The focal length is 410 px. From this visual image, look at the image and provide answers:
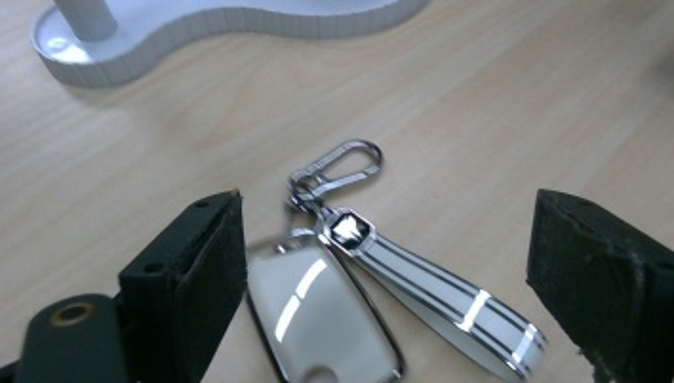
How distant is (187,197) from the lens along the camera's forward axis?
18.1cm

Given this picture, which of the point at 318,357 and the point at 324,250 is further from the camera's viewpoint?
the point at 324,250

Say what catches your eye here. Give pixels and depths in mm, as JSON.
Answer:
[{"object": "white striped strap", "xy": [448, 294], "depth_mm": 146}, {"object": "metal clip", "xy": [337, 164], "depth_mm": 192}, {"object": "silver key fob", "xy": [320, 322], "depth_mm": 145}]

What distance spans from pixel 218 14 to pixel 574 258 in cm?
21.5

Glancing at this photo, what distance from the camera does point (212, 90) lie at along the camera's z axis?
8.33 inches

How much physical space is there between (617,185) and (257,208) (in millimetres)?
169

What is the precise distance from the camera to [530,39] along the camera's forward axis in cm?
24.2

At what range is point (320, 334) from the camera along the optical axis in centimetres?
14.4

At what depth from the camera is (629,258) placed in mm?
66

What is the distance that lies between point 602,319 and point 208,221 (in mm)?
75

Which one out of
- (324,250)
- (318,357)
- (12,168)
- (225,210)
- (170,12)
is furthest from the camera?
(170,12)

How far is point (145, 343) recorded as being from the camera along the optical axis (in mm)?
68

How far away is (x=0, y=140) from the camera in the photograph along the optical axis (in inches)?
7.58

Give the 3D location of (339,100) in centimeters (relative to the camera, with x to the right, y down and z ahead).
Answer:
(0.2, -4.7, 21.1)

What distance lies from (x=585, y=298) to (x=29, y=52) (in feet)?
0.882

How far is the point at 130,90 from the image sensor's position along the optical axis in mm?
210

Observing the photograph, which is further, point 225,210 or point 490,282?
point 490,282

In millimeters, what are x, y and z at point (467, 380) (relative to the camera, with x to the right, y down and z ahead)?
(47, 68, 147)
